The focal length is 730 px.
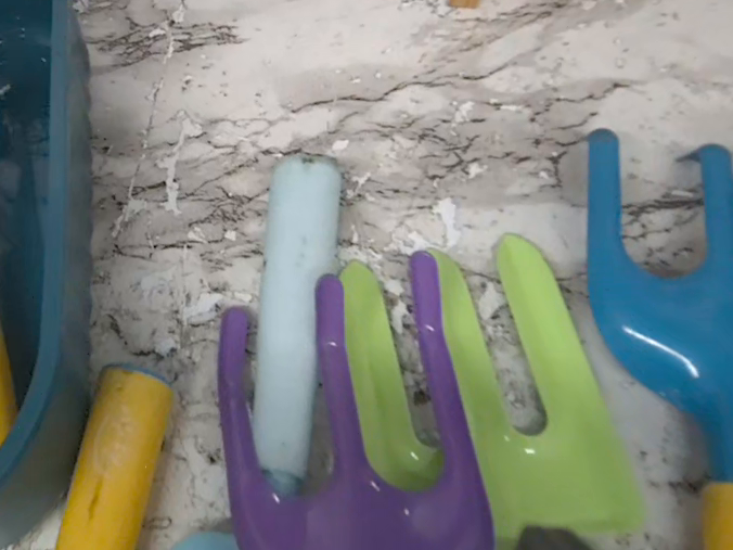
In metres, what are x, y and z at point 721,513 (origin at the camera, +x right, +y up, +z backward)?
(0.082, -0.052, -0.219)

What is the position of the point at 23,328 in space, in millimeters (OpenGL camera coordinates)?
(-126, -20, -254)

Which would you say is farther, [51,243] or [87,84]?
[87,84]

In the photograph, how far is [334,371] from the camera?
0.771 ft

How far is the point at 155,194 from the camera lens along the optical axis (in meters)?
0.282

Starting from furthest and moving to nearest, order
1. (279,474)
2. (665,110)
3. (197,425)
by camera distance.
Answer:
(665,110) → (197,425) → (279,474)

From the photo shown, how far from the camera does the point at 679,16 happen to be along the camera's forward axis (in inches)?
12.29

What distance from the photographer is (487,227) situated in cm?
27.5

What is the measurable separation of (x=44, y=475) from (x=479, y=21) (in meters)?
0.235

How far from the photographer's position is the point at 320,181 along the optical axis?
257mm

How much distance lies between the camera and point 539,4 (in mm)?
318

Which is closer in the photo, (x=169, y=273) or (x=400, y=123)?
(x=169, y=273)

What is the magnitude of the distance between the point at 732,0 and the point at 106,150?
249mm

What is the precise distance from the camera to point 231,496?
0.696ft

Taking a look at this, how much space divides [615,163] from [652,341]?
53mm

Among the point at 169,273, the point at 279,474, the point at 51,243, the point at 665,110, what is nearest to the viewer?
the point at 51,243

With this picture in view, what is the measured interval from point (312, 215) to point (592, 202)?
0.086 m

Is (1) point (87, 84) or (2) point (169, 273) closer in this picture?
(2) point (169, 273)

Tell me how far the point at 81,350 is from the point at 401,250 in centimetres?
11.6

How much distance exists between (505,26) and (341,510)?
194mm

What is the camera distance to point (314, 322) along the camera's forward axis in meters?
0.244

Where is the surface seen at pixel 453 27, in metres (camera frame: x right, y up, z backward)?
(0.034, 0.097, -0.314)

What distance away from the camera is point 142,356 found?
9.97 inches
